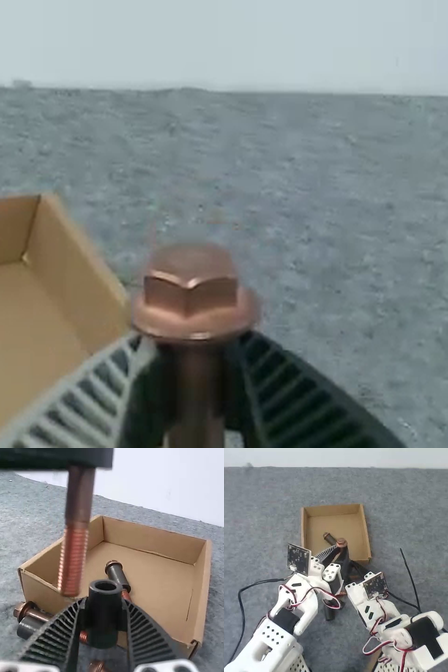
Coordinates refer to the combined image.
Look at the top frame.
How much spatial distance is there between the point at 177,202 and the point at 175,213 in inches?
0.43

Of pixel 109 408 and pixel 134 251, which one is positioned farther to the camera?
pixel 134 251

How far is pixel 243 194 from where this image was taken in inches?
17.42

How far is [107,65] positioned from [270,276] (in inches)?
7.94

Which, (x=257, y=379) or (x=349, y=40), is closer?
(x=257, y=379)

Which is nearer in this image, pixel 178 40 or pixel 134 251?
pixel 134 251

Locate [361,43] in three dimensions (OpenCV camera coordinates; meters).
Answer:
(0.115, -0.150, 0.596)

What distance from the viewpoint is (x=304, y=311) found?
0.369 m

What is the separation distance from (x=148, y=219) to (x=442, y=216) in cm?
21.7

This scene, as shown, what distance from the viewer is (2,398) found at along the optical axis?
27.5 cm

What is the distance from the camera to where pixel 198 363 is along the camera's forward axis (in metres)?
0.111

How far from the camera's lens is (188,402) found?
11.5cm

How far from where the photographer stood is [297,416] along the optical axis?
0.097 m

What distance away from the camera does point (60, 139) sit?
431mm

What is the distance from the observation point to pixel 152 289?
10.8 centimetres

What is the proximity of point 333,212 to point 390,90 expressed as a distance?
0.784 ft

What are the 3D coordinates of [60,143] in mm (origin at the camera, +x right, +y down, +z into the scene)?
(-96, -48, 428)
